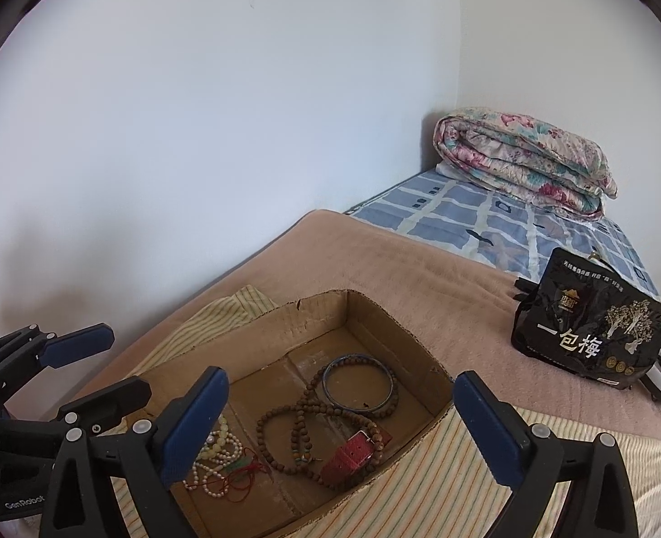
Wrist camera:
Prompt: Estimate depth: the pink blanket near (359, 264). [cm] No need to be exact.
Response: 45

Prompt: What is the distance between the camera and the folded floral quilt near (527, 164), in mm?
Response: 767

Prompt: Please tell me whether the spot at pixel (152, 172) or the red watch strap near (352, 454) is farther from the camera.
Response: spot at pixel (152, 172)

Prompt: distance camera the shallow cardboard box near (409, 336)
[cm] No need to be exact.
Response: 24

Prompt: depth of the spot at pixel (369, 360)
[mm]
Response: 282

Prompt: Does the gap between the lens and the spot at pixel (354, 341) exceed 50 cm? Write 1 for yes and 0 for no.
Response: 0

